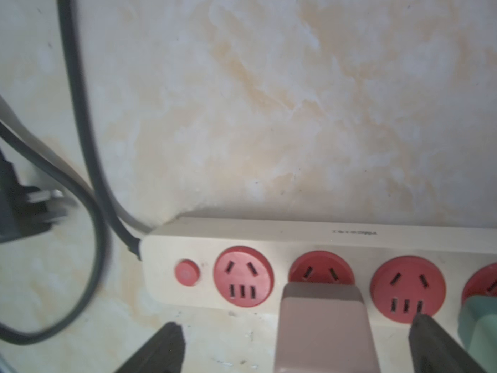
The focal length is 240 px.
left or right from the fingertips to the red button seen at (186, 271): left
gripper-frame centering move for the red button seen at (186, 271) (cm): left 6.2, down 2.0
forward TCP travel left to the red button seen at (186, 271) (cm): 4.9
